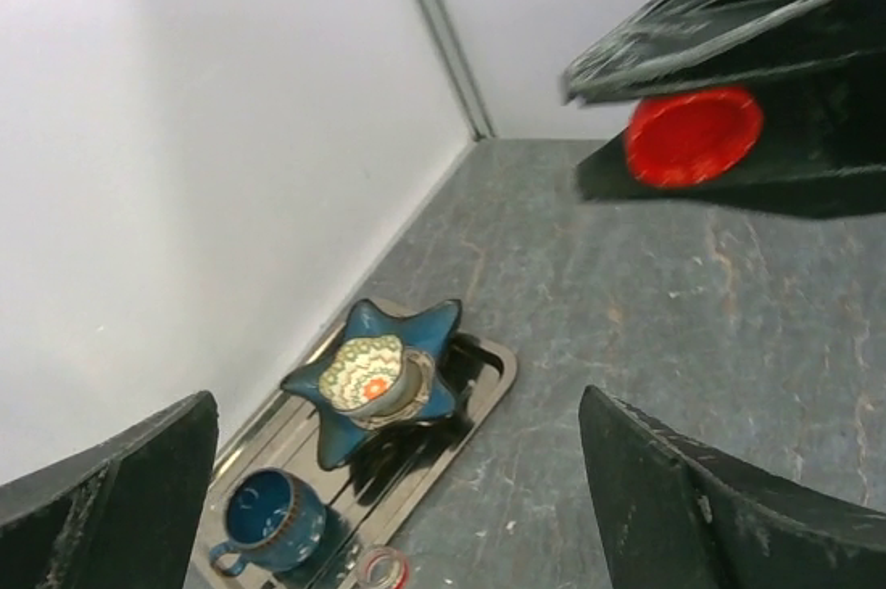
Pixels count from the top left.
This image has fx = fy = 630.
After a quarter turn counterclockwise, is the small red plastic cap at (x=683, y=139) below or above the dark blue cup at (x=273, y=510)? Above
Along the camera's left-right direction, which way would the dark blue cup at (x=273, y=510) have to move to get farther from the small red plastic cap at (x=683, y=139): right or left? Left
If the arm drove the camera straight at either of the small red plastic cap at (x=683, y=139) or the dark blue cup at (x=273, y=510) at the same speed, which would leave more time to stop before impact? The dark blue cup
Which would be less likely to stick out past the edges of a small coaster if placed on it, the dark blue cup at (x=273, y=510) or the small red plastic cap at (x=683, y=139)? The small red plastic cap
Suppose both were swapped for identical balls at the same spots. Which ball would appear larger, the small red plastic cap at (x=683, y=139) or the dark blue cup at (x=273, y=510)? The small red plastic cap
